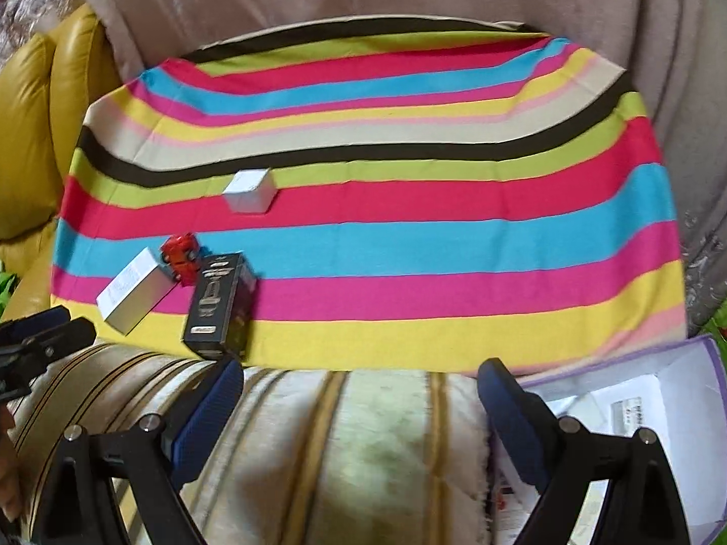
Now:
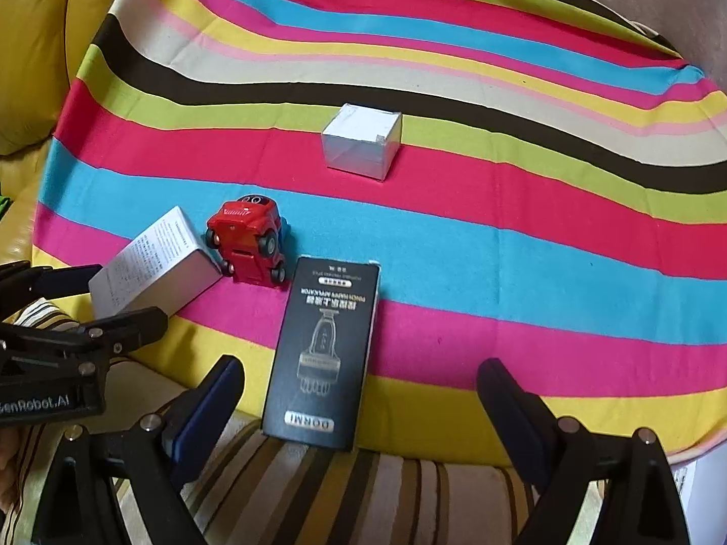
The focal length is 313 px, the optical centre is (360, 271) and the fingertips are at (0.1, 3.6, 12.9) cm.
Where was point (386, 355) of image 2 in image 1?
[260, 309]
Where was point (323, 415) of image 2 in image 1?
[210, 325]
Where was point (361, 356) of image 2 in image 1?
[229, 294]
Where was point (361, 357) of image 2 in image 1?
[229, 294]
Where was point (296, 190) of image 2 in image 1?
[215, 230]
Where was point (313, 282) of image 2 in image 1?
[208, 266]
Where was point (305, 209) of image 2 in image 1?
[220, 240]
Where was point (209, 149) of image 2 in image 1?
[166, 216]
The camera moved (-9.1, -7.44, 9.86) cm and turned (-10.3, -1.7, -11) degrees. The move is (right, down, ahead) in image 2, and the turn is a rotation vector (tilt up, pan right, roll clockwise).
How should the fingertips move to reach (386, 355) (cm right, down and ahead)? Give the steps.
In image 1: (260, 309)
Lens distortion: small
Without the rotation = (260, 309) rotated by (10.3, 1.7, 11) degrees = (270, 234)
Parallax in y = 234 - 355 = -121 px
Pixels from centre = 234 - 271 = -37 px
Depth = (focal length · move down - pixels from centre · move ahead) / parallax = (313 · (-7.44) - (-37) · 9.86) / (-121) = (-2328.72 - (-364.82)) / (-121) = -1963.9 / (-121) = 16.2 cm
Right of the camera ≈ 1.4 cm
Down from the camera ≈ 4.5 cm
Offset = (right, down, depth) - fingertips = (1.4, 4.5, 16.2) - (0.1, 3.6, 12.9) = (1.3, 0.9, 3.3) cm
Between the fingers? no
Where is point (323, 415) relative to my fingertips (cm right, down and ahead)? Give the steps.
In image 1: (210, 325)
Lens distortion: large, but it has little effect on this depth
Without the rotation = (210, 325) rotated by (10.3, 1.7, 11) degrees = (220, 240)
Parallax in y = 240 - 415 = -175 px
Pixels from centre = 240 - 271 = -31 px
Depth = (focal length · move down - pixels from centre · move ahead) / parallax = (313 · (-7.44) - (-31) · 9.86) / (-175) = (-2328.72 - (-305.66)) / (-175) = -2023.06 / (-175) = 11.6 cm
Right of the camera ≈ -1.5 cm
Down from the camera ≈ 5.9 cm
Offset = (right, down, depth) - fingertips = (-1.5, 5.9, 11.6) - (0.1, 3.6, 12.9) = (-1.6, 2.3, -1.3) cm
Between the fingers? maybe
